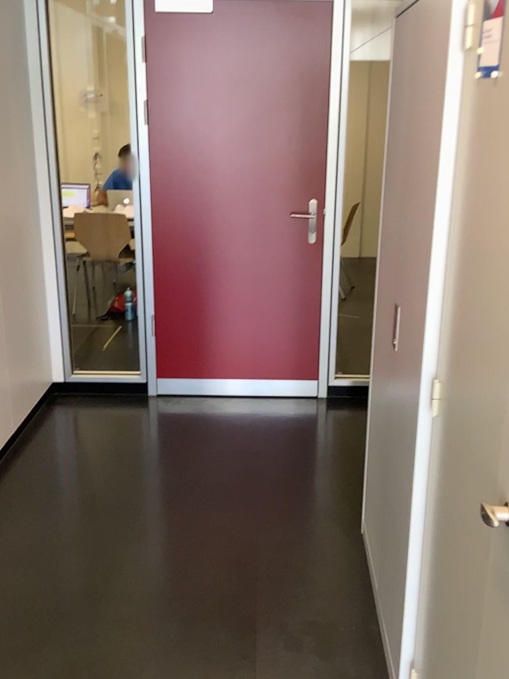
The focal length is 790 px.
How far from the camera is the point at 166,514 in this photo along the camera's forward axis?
124 inches

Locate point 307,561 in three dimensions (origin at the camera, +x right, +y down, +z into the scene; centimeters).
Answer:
(19, 81, 284)

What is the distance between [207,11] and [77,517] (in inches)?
98.7

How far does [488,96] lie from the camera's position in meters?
1.45

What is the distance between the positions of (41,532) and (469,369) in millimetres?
2003

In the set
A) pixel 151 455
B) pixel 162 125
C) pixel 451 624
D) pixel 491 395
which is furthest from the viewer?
pixel 162 125

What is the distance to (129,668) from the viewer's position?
2275 mm

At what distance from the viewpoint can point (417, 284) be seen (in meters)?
2.29

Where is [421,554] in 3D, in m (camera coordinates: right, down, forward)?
(0.42, 0.54, 1.96)

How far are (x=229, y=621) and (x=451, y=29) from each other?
1832 millimetres

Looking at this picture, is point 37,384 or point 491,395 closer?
point 491,395

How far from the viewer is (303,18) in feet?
12.9

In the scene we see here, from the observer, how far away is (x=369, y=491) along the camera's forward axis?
8.49 ft

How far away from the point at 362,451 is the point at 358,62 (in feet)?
6.86

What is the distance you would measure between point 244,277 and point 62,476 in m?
1.51

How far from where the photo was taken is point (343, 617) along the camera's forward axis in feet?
8.25

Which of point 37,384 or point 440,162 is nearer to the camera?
point 440,162

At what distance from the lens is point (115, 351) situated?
472 centimetres

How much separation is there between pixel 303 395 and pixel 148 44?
2.03m

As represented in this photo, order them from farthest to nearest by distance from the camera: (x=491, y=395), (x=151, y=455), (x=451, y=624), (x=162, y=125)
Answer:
1. (x=162, y=125)
2. (x=151, y=455)
3. (x=451, y=624)
4. (x=491, y=395)

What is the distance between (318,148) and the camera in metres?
4.12

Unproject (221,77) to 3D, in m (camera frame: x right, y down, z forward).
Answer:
(-0.17, -1.33, 4.02)

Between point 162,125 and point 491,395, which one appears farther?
point 162,125
